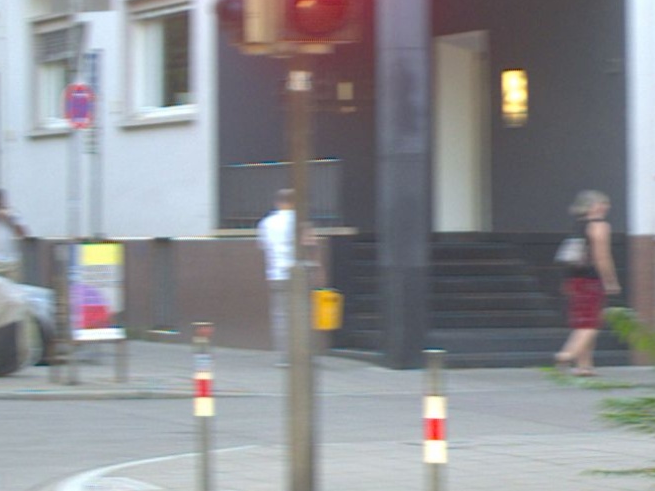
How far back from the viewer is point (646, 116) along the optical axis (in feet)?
110

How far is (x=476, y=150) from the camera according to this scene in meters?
38.0

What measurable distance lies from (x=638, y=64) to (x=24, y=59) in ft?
49.4

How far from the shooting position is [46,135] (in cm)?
4556

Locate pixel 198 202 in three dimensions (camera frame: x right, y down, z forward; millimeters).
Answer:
(-1471, -489, 39233)

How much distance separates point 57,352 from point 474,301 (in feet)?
16.8

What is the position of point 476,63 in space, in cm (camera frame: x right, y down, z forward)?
(165, -201, 3803)

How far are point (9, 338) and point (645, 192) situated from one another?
6.50 metres

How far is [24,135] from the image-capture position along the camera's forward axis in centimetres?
4775

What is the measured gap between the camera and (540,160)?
36.2m

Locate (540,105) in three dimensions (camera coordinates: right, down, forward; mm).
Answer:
(2245, -1464, 36196)

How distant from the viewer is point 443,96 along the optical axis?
107 feet

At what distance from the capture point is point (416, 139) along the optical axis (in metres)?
38.1

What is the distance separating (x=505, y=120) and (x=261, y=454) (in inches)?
655

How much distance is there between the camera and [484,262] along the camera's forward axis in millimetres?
35516

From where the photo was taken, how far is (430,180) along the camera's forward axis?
1281 inches
